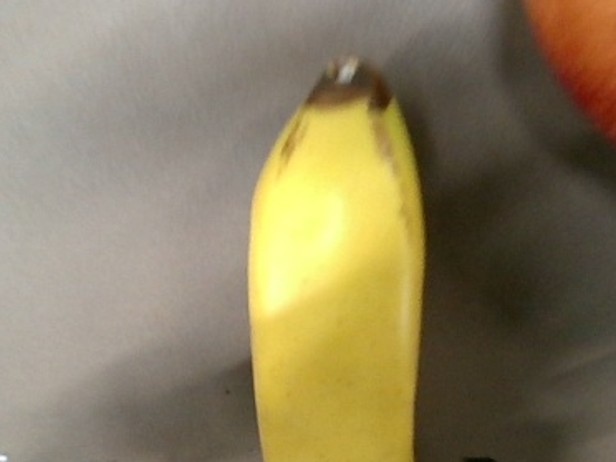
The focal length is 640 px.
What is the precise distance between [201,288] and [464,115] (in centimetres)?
7.4

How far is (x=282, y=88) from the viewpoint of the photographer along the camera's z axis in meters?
0.140

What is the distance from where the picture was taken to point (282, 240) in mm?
125

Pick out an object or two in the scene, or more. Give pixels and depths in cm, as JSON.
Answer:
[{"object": "banana", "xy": [335, 380], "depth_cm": 12.5}]

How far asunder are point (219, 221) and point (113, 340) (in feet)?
0.144

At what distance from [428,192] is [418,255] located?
1.01 inches

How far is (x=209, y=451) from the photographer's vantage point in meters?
0.174

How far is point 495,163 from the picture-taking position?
140mm

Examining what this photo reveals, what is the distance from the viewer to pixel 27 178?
0.152 meters

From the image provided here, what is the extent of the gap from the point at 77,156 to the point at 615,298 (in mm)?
129

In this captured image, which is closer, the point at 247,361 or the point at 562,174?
the point at 562,174

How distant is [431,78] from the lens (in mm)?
136

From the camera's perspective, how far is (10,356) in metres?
0.169

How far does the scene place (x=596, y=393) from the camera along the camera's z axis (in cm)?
15.7

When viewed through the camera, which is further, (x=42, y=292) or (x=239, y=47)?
(x=42, y=292)

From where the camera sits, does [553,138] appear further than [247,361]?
No

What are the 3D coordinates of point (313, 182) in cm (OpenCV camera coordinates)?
(0.1, -0.9, 12.2)

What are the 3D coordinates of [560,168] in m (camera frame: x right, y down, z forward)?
(0.056, -0.014, 0.139)
